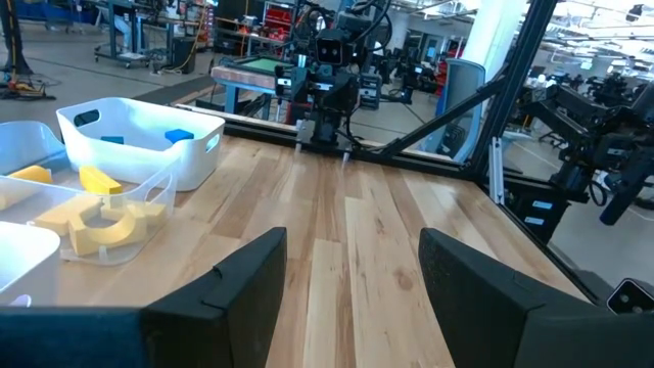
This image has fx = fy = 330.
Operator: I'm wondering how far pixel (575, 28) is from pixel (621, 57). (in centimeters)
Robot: They're about 53.0 cm apart.
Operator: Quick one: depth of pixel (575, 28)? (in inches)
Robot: Close to 133.9 in.
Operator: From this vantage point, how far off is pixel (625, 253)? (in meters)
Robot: The depth is 2.288 m.
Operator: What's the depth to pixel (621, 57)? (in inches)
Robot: 125.6 in.
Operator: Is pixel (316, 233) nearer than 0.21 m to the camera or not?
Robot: nope
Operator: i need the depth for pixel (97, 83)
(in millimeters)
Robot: It's roughly 3574 mm from the lens.
